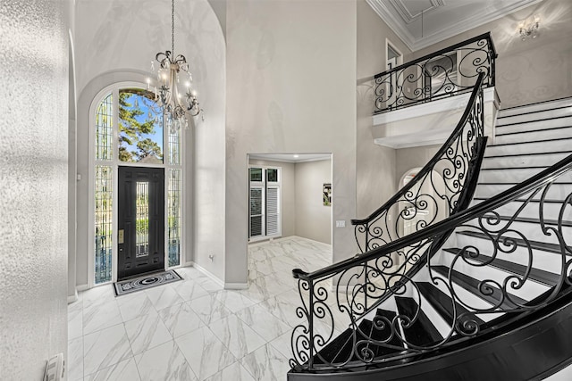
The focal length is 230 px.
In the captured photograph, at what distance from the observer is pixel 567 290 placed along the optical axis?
1234 millimetres

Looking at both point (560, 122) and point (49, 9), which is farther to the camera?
point (560, 122)

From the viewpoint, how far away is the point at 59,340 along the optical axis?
3.55 feet

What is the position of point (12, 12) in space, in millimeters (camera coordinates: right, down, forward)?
(-464, -302, 396)

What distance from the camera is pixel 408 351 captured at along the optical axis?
4.86 feet

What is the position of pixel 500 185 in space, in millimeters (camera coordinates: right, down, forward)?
(2327, -58, 2535)

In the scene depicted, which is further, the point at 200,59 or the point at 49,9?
the point at 200,59

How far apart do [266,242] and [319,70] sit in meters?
5.36

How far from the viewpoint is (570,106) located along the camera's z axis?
10.4 feet

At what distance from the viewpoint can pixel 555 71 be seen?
447cm

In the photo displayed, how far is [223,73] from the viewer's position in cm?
411

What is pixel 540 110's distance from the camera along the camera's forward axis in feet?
11.8

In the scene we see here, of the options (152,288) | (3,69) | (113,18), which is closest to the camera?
(3,69)

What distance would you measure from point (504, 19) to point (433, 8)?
5.01 feet

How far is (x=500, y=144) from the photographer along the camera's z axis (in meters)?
3.08

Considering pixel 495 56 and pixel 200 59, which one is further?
pixel 200 59

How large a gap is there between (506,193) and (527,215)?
1.32 m

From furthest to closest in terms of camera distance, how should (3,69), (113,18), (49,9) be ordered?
1. (113,18)
2. (49,9)
3. (3,69)

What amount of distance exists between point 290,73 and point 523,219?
370 cm

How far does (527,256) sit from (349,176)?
2.55m

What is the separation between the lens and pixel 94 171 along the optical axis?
4.32 meters

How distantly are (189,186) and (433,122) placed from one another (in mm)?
4946

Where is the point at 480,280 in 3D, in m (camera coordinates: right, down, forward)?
(1.50, 0.70, 1.80)
